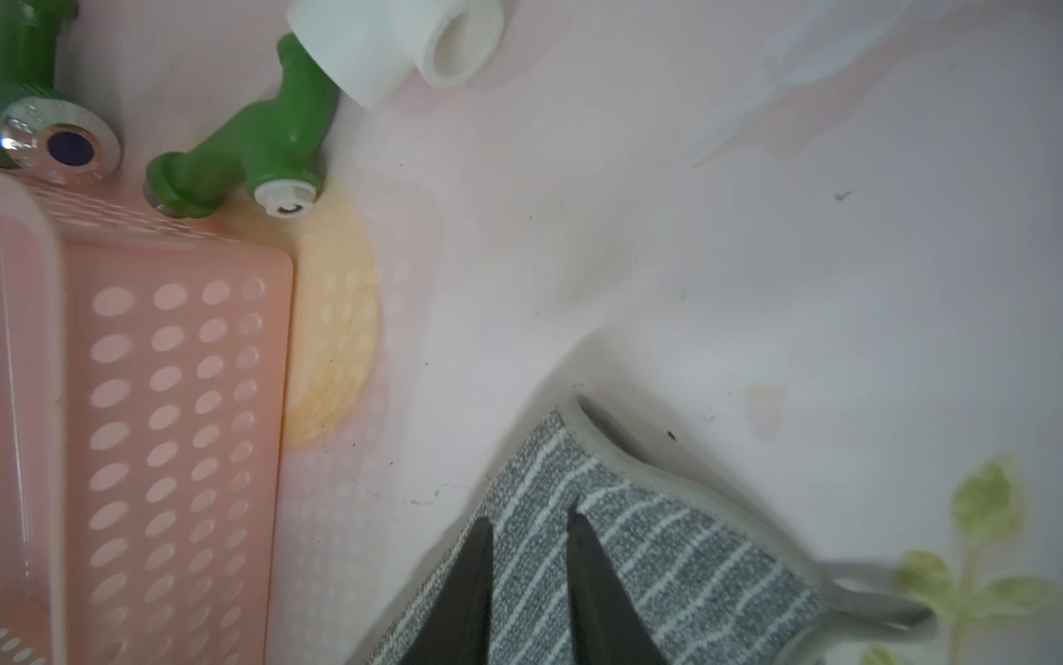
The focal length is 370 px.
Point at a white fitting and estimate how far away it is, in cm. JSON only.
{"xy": [367, 40], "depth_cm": 12.3}
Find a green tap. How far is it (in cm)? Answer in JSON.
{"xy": [263, 146], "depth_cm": 15.2}
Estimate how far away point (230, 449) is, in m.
0.17
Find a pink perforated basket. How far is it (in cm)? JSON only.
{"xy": [145, 308], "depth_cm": 12.6}
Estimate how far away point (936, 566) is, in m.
0.12
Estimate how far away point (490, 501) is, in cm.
16.4
